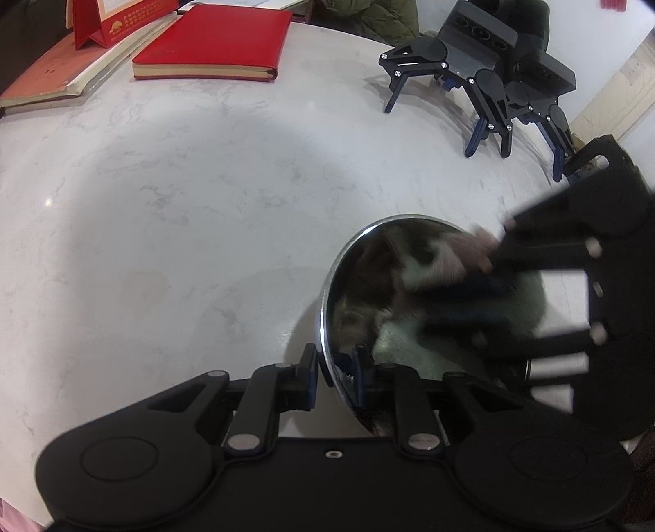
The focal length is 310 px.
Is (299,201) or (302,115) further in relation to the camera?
(302,115)

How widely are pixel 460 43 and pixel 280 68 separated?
0.225 m

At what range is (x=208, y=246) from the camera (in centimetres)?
19.2

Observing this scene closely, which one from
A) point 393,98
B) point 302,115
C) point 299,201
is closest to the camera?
point 299,201

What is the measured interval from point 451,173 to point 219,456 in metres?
0.323

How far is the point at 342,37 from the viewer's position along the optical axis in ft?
1.273

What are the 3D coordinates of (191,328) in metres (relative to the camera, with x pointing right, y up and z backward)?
(-0.086, -0.029, -0.168)

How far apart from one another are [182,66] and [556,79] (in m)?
0.485

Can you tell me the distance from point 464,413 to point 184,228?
7.79 inches

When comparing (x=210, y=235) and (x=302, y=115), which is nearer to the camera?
(x=210, y=235)

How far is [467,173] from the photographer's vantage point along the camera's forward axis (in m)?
0.305

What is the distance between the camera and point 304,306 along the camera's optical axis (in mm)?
194

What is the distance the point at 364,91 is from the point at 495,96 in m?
0.164

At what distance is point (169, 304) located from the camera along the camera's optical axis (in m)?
0.170

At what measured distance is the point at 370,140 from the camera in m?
0.279

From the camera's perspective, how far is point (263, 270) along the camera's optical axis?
0.196m

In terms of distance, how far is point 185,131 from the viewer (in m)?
0.227

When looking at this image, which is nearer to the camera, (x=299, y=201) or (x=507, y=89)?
(x=299, y=201)

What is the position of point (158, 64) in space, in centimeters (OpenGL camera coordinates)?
(-19.3, 23.8, -22.9)

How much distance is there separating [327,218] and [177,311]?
0.414ft

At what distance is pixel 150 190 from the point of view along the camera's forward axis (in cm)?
19.6

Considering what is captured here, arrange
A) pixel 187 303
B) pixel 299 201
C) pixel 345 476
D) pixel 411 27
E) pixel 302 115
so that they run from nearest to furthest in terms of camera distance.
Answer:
pixel 345 476 < pixel 187 303 < pixel 299 201 < pixel 302 115 < pixel 411 27

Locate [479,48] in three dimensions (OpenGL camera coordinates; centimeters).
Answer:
(17.7, 28.4, -26.0)
